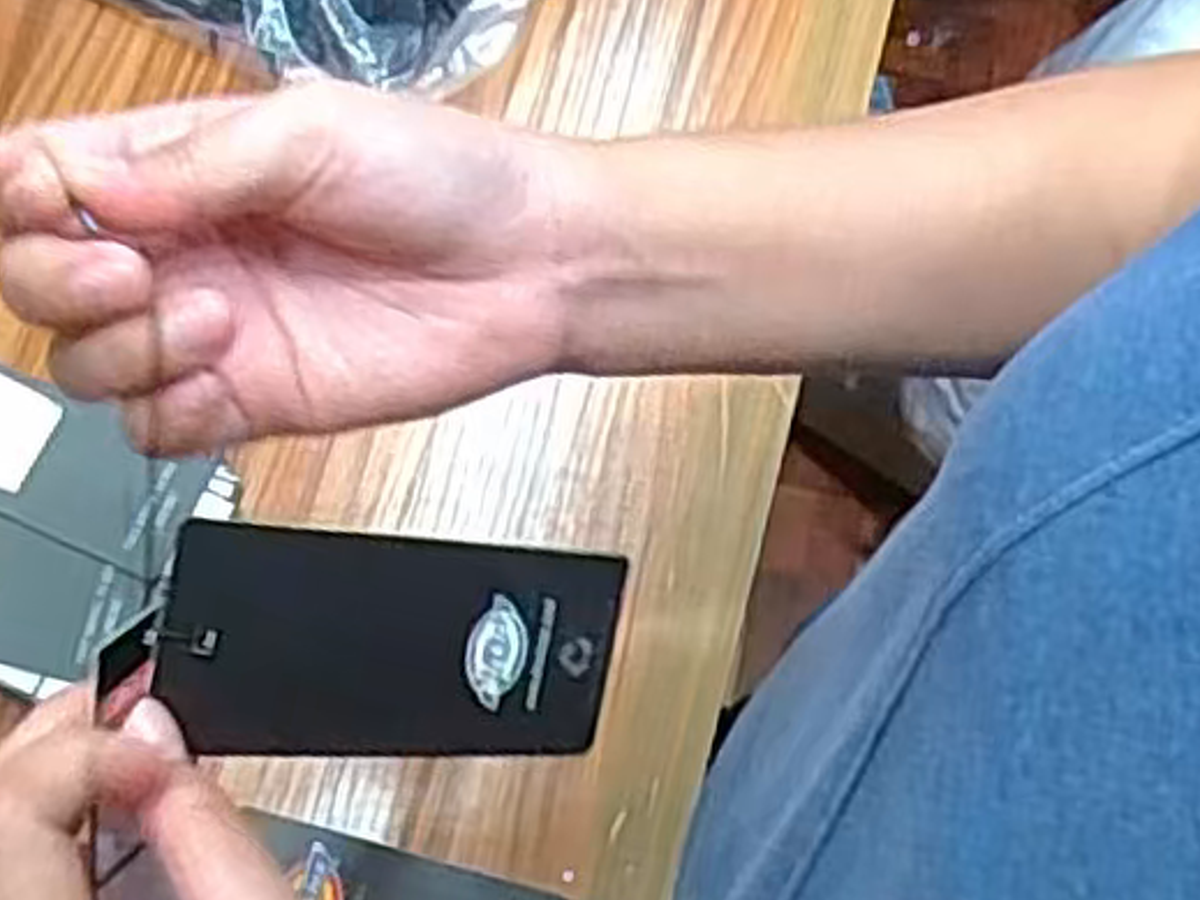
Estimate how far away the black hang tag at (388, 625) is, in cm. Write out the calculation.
Edge pixels: (150, 634), (610, 675)
True size ≈ 9.9 cm
Size in the image = √((610 - 150)² + (675 - 634)²) = 462 px
Focal length ≈ 1460 px
Depth = focal length · true size / size in the image = 1460 · 9.9 / 462 = 31.3 cm
